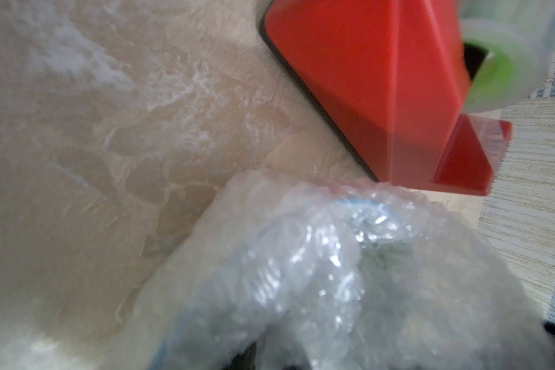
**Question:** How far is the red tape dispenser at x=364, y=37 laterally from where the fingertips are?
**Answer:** Right by 3.4 cm.

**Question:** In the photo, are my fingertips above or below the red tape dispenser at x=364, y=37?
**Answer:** Below.

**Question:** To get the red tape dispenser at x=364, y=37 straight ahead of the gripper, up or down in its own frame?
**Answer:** Up.

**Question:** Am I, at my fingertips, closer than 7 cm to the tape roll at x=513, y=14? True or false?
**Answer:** False.

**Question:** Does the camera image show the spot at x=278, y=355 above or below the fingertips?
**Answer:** Below.

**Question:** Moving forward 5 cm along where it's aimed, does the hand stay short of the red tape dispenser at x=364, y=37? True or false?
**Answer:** False.

